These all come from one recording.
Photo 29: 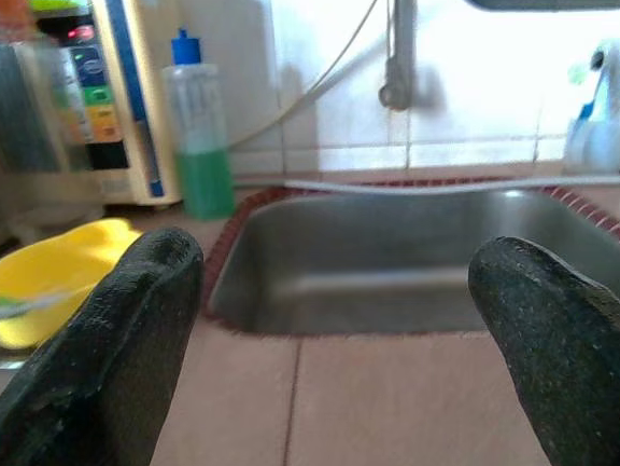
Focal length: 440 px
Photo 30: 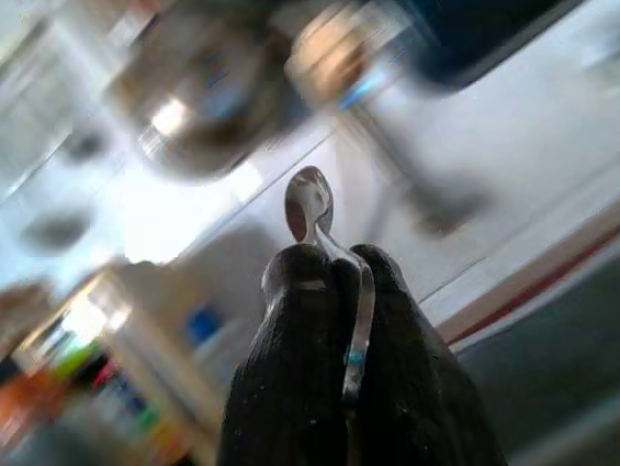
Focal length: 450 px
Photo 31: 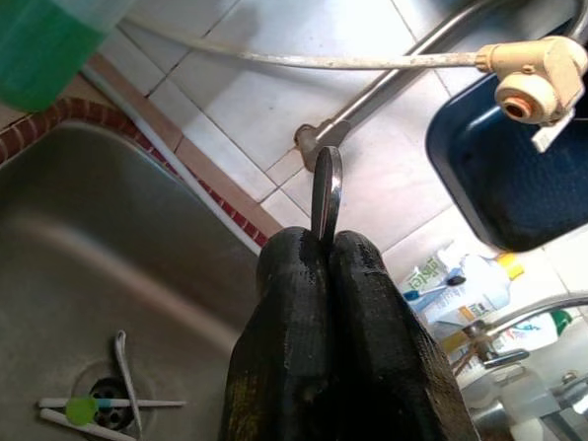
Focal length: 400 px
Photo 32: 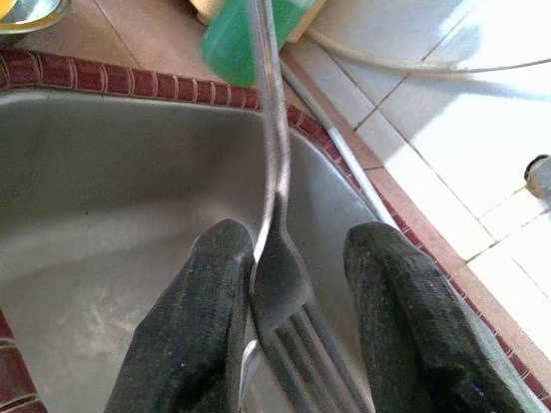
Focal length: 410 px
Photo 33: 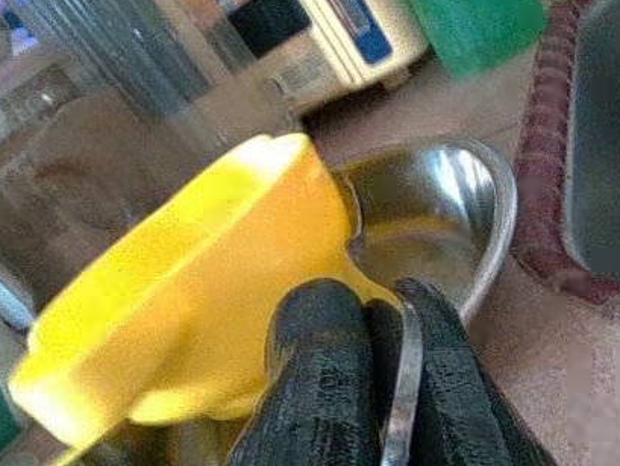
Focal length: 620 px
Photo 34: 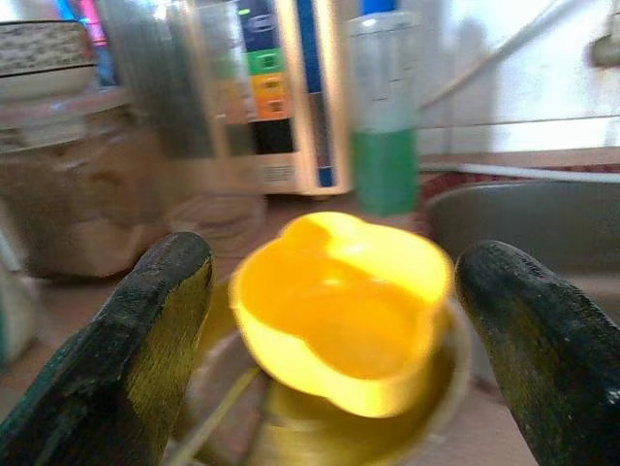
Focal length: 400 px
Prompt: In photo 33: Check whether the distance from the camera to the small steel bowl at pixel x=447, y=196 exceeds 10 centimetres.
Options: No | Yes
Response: Yes

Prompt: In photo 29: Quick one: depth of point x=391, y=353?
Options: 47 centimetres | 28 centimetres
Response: 28 centimetres

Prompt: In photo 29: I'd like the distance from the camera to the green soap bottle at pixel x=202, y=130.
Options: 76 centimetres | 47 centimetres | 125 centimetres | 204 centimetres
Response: 47 centimetres

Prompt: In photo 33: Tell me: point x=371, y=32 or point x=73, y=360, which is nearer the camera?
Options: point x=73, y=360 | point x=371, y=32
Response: point x=73, y=360

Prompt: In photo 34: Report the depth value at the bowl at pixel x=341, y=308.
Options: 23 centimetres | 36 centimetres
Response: 23 centimetres

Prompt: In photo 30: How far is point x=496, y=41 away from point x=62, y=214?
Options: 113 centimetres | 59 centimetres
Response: 59 centimetres

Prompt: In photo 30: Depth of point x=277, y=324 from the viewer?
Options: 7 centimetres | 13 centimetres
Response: 7 centimetres

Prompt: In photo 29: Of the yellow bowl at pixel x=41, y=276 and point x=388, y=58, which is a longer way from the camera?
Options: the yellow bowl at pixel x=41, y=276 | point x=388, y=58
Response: point x=388, y=58

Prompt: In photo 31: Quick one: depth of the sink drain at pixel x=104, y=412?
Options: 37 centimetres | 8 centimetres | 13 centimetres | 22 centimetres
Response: 37 centimetres

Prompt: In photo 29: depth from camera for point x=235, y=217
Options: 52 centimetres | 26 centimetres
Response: 52 centimetres

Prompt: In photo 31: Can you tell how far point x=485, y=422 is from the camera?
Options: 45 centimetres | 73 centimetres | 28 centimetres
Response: 73 centimetres

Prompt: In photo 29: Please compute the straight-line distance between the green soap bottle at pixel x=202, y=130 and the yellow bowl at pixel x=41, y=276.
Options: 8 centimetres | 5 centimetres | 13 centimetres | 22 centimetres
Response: 22 centimetres

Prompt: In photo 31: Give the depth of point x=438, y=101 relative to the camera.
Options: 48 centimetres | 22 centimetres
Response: 48 centimetres

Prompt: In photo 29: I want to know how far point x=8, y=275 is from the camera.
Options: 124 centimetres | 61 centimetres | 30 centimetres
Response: 30 centimetres

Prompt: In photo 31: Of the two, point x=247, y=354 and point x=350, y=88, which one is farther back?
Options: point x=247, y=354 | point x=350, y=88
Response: point x=350, y=88

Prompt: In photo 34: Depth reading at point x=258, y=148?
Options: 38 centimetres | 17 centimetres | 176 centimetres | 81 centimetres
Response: 38 centimetres

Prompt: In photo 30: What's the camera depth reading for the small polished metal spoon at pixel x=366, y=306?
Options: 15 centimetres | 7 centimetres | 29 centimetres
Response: 7 centimetres

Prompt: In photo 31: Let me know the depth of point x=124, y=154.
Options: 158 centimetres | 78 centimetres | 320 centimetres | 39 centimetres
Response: 39 centimetres

